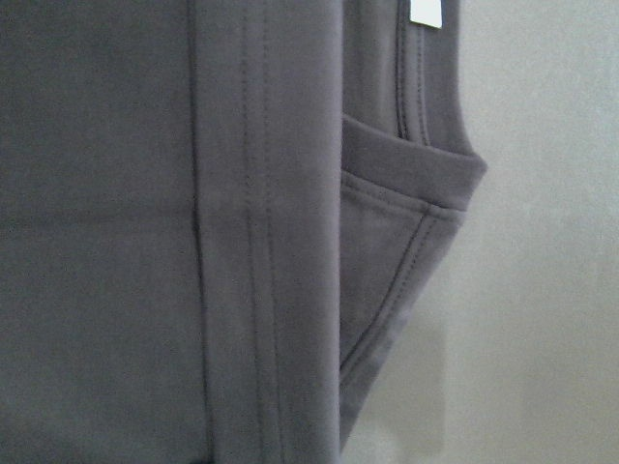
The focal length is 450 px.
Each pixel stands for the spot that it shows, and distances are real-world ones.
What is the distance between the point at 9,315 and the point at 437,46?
15.4 cm

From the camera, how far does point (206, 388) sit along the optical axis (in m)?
0.14

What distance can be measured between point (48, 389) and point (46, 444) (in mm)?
16

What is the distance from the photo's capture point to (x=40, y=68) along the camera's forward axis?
0.406 ft

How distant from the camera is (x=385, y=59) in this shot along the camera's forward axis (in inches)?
5.66

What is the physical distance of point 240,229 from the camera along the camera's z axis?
134 mm

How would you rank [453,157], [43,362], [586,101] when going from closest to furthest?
[43,362]
[453,157]
[586,101]

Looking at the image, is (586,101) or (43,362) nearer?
(43,362)

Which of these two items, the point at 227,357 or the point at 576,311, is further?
the point at 576,311

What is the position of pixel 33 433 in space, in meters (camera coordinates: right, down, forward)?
(-0.079, 0.058, 0.127)

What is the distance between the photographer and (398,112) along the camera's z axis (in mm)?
145

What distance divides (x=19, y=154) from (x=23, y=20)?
37mm

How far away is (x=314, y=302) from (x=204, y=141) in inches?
2.27

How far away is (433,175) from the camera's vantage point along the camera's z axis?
14.8 cm

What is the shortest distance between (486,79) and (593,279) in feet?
0.29

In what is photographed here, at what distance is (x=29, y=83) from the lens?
123mm

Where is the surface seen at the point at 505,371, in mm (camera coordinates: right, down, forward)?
(72, 52, 165)

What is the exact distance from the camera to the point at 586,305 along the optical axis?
0.17 meters

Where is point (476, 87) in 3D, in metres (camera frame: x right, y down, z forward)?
(0.058, -0.050, 0.157)

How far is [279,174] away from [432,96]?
60 mm

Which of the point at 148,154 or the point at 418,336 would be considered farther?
the point at 418,336

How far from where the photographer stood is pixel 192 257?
135 millimetres

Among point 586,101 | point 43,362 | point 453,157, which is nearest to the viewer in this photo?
point 43,362
